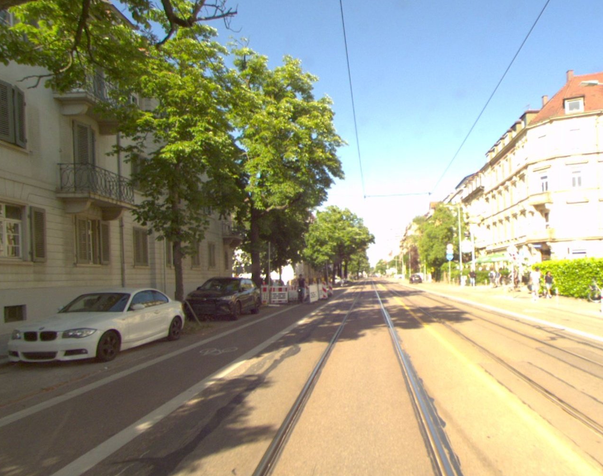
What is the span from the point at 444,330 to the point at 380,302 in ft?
43.9

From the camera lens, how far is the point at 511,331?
1012 centimetres

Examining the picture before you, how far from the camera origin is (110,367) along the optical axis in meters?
9.00

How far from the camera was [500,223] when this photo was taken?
49.6m

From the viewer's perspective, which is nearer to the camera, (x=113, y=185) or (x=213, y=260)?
(x=113, y=185)

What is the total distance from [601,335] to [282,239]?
2099 cm

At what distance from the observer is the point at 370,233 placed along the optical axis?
66.6 meters

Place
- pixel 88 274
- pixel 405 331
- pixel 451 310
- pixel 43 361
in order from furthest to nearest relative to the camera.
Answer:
pixel 88 274 > pixel 451 310 > pixel 405 331 > pixel 43 361

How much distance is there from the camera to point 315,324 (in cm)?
1447

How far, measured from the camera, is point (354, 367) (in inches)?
293

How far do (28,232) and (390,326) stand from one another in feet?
36.7

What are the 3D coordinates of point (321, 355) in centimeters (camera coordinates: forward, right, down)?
(882, 48, 243)

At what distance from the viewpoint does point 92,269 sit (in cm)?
1729

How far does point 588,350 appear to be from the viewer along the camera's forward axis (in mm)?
7336

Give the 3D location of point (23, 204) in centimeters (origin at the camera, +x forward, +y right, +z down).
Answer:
(1458, -791, -91)

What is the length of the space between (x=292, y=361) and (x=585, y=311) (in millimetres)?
11670

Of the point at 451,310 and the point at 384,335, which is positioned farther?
the point at 451,310

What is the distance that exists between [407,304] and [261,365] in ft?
42.7

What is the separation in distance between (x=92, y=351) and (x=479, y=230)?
197 ft

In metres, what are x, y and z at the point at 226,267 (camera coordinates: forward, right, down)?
(31.89, -4.88, 2.19)

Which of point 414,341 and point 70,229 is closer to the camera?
point 414,341

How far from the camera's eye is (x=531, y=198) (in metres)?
38.7

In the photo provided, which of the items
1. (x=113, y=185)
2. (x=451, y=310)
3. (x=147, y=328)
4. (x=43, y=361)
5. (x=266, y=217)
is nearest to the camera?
(x=43, y=361)
